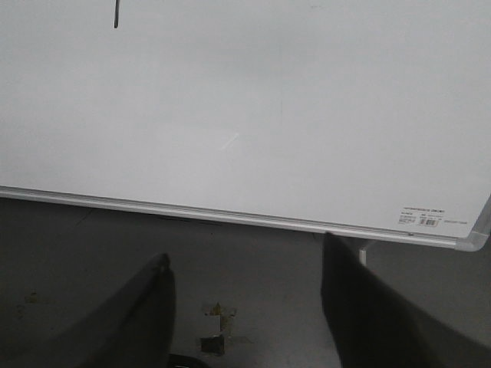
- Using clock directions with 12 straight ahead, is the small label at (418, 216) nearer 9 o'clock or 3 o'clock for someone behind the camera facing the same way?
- 3 o'clock.
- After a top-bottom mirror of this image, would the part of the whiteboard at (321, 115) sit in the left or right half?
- Right.
